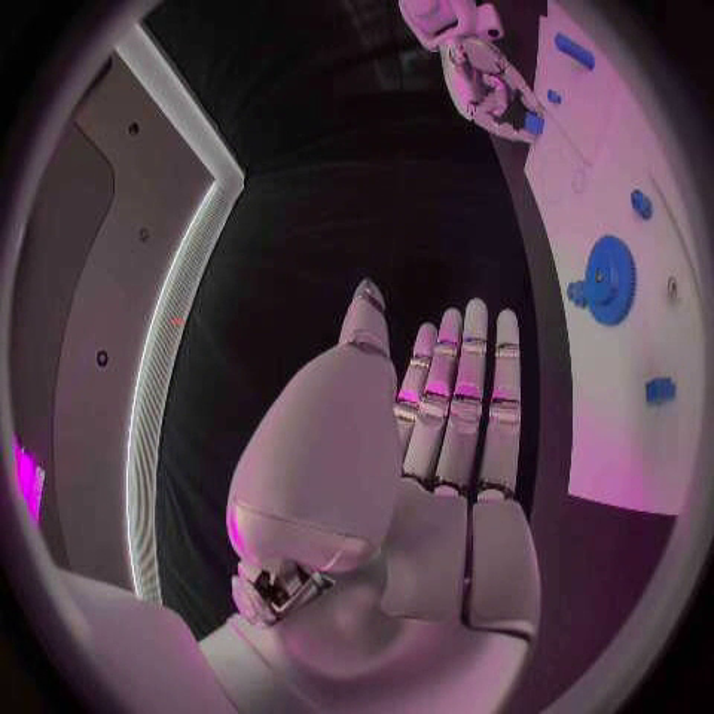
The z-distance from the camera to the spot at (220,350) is 80.4cm.
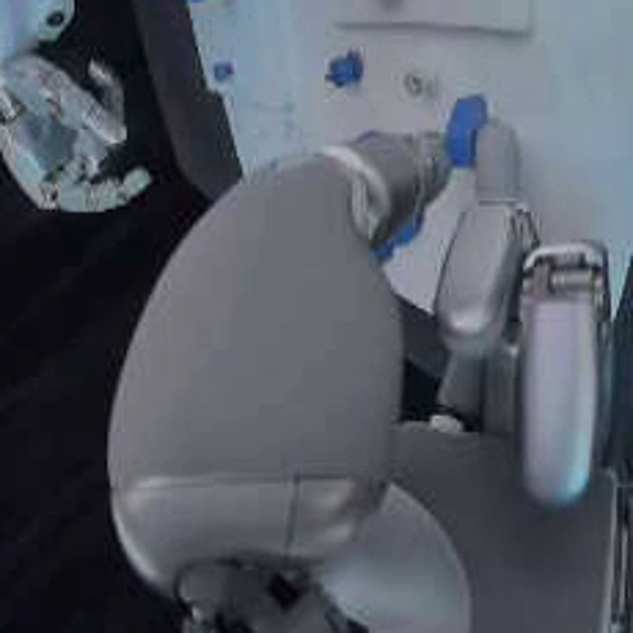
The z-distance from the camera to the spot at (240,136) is 38.6cm.
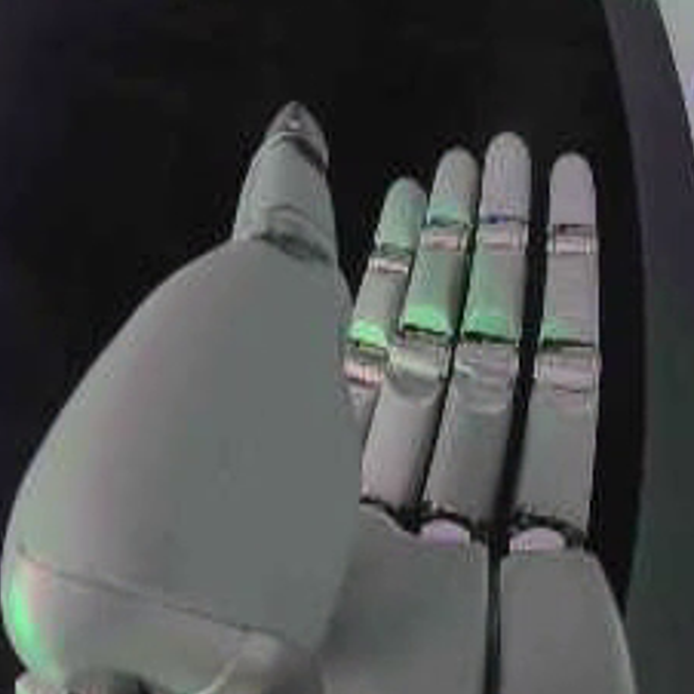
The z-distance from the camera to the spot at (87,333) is 60.9cm.
